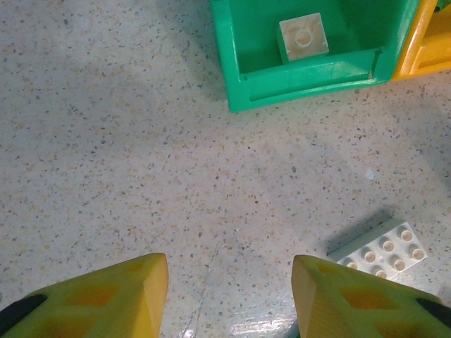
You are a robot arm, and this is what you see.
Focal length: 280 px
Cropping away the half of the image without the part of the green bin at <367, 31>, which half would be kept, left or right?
right
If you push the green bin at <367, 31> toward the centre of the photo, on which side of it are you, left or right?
right
